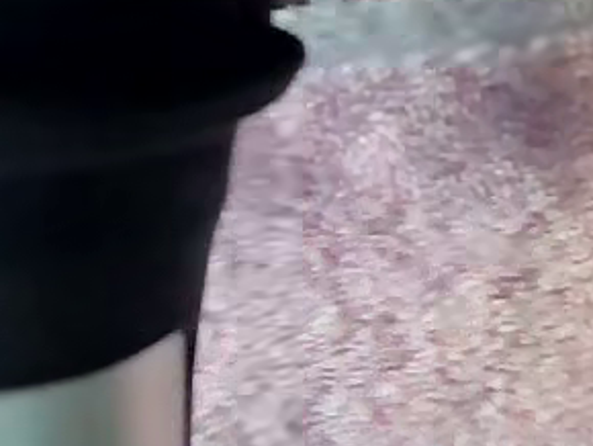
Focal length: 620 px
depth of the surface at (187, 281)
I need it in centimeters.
6.7 cm

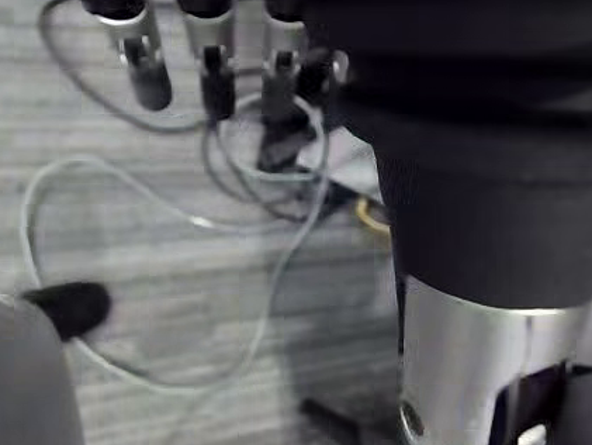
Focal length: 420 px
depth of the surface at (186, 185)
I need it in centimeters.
63.2 cm

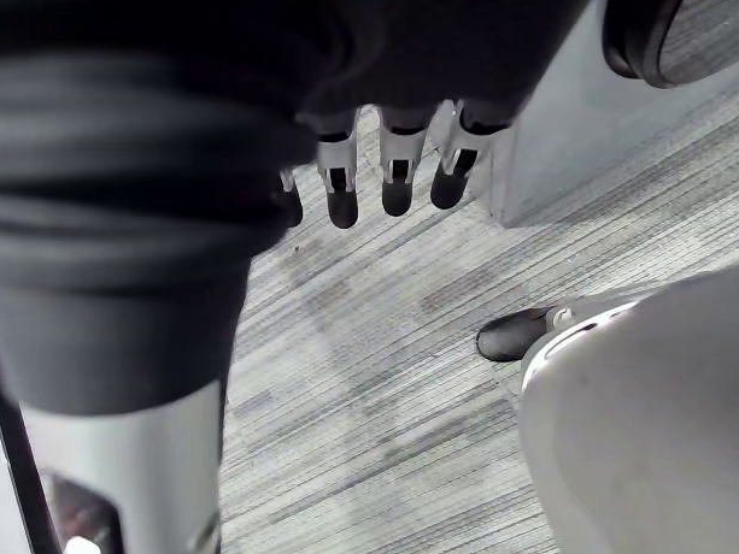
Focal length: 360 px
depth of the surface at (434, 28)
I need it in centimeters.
6.2 cm

